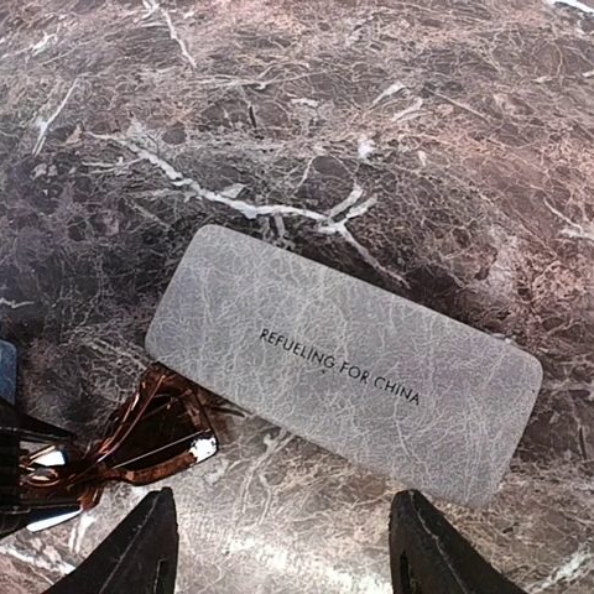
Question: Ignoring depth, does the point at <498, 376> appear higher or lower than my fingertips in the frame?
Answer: higher

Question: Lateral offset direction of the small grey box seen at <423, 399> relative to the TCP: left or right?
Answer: right

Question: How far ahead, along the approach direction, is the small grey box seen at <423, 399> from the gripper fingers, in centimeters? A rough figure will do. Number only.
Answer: 6

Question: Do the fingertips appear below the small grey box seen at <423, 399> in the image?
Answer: yes

